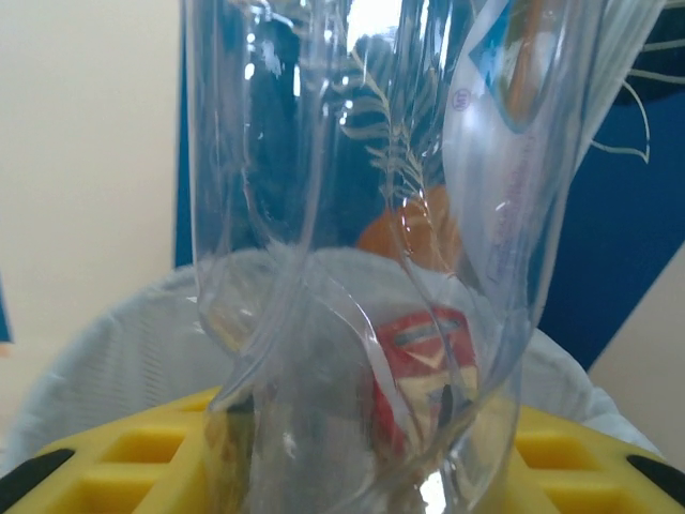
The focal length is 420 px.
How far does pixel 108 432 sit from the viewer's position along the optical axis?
0.069 metres

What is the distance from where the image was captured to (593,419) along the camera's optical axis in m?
0.211

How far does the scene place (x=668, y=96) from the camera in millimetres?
252

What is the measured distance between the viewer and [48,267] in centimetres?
31.4

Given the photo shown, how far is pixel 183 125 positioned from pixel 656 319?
32.1 cm

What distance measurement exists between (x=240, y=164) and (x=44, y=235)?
0.515 ft

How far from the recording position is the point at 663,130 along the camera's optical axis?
9.97 inches

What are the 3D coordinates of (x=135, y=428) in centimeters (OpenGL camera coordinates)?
(-3.5, -2.9, -7.1)

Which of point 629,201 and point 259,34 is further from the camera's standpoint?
point 629,201

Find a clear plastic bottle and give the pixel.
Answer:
(353, 214)

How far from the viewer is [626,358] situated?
0.873 ft

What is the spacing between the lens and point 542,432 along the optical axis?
2.79 inches

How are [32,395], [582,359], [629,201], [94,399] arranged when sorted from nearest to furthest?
[32,395]
[94,399]
[629,201]
[582,359]

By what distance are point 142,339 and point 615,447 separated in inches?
7.72

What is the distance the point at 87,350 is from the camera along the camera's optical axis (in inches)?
6.82

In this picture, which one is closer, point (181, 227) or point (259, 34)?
point (259, 34)

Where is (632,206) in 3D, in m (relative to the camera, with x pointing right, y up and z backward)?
(0.189, 0.033, -0.269)

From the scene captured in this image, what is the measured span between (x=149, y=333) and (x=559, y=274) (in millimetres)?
288
